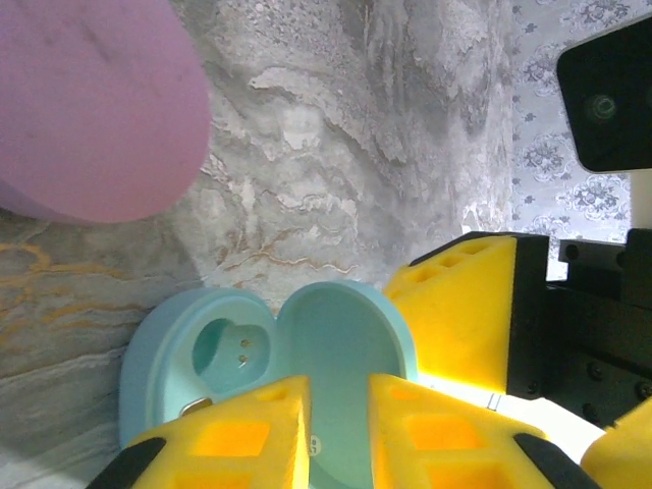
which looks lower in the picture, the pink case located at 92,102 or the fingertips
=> The fingertips are lower in the picture.
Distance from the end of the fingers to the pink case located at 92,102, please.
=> The gap is 7.5 centimeters.
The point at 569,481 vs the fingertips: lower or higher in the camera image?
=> The point at 569,481 is lower in the camera image.
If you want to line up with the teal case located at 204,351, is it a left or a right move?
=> Pretty sure it's left.
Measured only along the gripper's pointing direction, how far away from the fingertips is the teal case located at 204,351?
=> 0.6 centimeters in the pointing direction.
